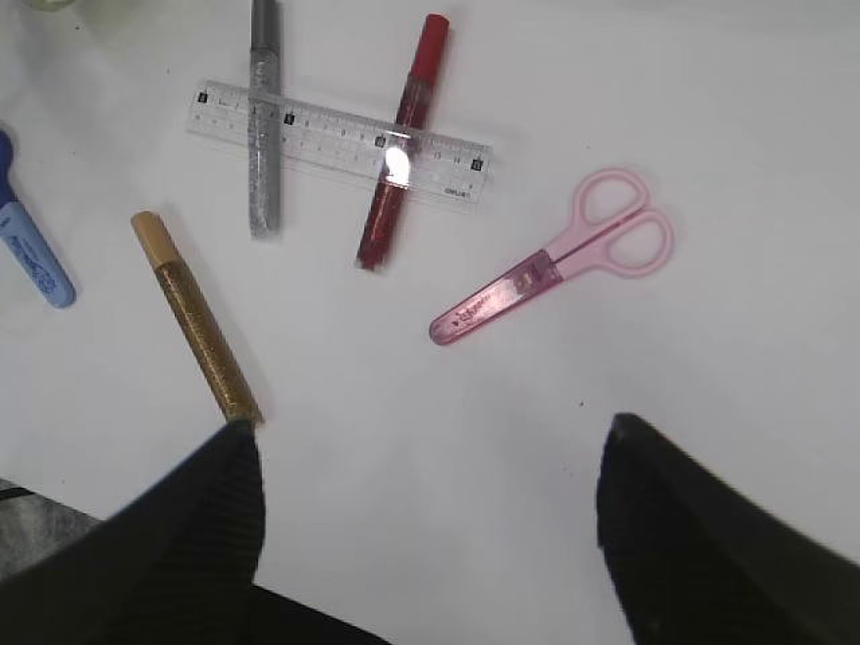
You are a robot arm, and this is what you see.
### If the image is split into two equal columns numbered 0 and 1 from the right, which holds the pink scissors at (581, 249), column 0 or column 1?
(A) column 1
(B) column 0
B

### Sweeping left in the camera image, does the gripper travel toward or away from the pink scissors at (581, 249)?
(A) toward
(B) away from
B

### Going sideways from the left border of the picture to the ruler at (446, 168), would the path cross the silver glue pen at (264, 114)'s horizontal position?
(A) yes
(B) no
A

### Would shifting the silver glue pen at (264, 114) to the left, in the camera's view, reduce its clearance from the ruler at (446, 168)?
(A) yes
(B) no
B

